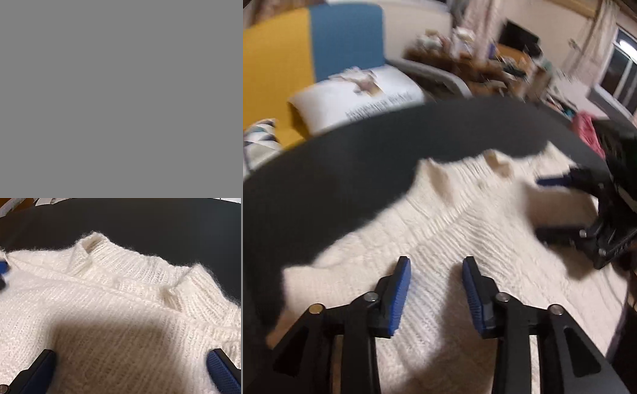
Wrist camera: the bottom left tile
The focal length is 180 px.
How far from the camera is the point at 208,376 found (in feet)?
0.321

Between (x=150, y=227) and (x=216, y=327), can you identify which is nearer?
(x=216, y=327)

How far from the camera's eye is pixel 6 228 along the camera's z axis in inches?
15.29

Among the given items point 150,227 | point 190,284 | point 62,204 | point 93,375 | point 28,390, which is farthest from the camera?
point 62,204

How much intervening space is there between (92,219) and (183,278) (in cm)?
19.8

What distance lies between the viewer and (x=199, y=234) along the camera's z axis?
0.211 metres

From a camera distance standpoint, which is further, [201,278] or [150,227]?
[150,227]

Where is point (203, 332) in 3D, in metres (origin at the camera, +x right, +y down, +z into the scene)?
(0.060, 0.027, 0.120)

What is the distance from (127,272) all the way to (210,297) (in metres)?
0.083

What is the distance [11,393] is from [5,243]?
0.369 metres

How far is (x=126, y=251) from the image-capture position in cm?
20.2

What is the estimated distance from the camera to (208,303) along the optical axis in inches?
5.42

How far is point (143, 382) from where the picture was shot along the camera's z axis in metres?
0.103

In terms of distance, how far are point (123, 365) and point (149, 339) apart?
26 mm

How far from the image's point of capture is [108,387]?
10.1 cm

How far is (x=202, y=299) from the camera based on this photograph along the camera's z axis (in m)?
0.141

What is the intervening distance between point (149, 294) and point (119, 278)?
3.6cm

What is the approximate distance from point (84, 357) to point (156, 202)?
0.911ft

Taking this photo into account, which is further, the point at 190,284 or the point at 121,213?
the point at 121,213

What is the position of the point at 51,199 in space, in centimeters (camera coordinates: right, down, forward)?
(-30.8, -42.2, 66.2)

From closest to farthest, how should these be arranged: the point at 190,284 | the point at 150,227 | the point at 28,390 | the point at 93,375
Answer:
1. the point at 28,390
2. the point at 93,375
3. the point at 190,284
4. the point at 150,227

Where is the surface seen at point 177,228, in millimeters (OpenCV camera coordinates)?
(77, -93, 225)

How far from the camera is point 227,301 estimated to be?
13.8 centimetres
